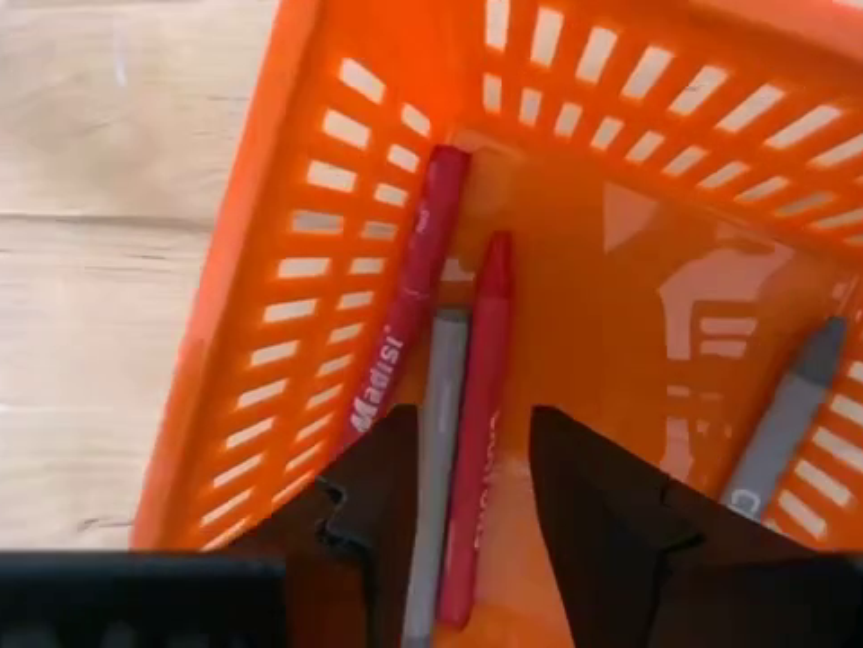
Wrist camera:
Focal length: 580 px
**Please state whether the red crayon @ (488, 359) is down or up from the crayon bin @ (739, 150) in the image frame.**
down

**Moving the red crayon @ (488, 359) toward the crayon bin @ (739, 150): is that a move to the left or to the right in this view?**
right

